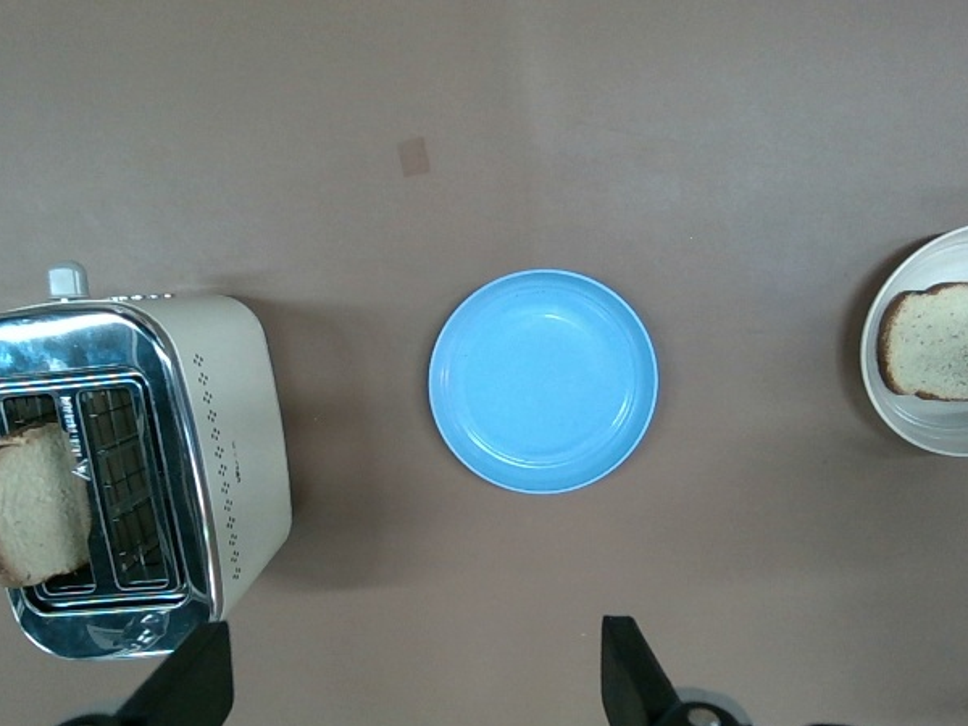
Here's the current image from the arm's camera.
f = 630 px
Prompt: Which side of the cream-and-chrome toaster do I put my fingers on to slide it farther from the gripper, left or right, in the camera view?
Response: right

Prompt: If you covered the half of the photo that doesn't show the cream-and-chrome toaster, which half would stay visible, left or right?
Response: left

